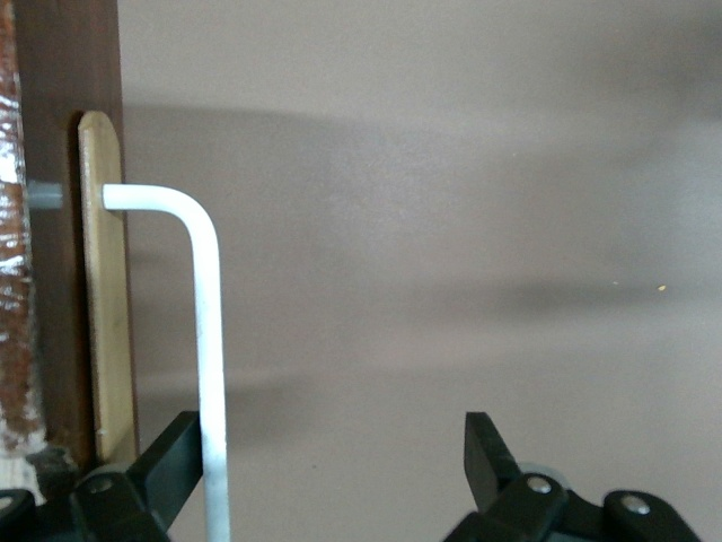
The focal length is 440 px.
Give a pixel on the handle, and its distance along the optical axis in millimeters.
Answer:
(209, 339), 124 millimeters

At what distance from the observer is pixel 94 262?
12.5cm

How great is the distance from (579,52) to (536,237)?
14.5 cm

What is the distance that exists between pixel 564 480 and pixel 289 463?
21.9 cm

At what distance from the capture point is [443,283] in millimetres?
315

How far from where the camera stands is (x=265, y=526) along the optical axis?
295 millimetres

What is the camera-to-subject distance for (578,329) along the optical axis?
343mm

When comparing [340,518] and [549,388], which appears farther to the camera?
[549,388]

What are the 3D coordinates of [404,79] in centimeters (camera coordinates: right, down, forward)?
(2.7, -13.5, 29.9)

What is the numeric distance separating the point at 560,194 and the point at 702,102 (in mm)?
156

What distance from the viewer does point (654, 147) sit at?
13.80 inches

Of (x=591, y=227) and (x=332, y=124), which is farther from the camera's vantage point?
(x=591, y=227)

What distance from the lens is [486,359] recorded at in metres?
0.326

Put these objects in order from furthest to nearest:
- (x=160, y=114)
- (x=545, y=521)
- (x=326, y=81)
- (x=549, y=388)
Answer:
(x=549, y=388) > (x=326, y=81) > (x=160, y=114) > (x=545, y=521)

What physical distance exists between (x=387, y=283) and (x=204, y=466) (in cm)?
19.2

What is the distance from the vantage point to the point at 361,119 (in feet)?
0.965

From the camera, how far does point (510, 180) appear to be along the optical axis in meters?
0.322

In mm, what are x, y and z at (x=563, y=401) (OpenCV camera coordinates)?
(157, 99, 344)
